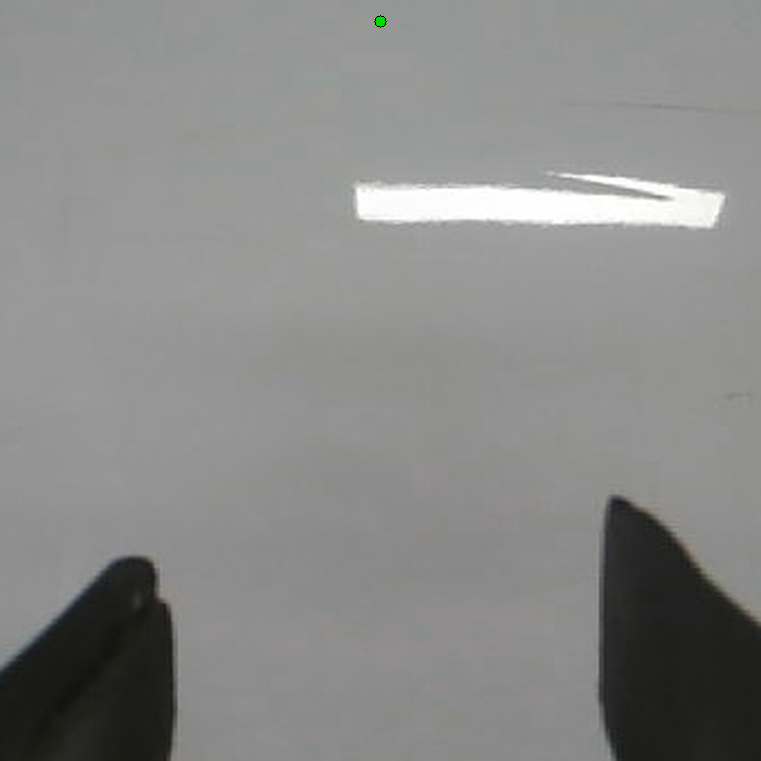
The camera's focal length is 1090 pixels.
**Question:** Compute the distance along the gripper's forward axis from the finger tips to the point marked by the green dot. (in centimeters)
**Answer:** Roughly 29.7 cm ahead of the tips.

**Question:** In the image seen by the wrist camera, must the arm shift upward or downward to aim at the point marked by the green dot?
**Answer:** Head up to aim at the point marked by the green dot.

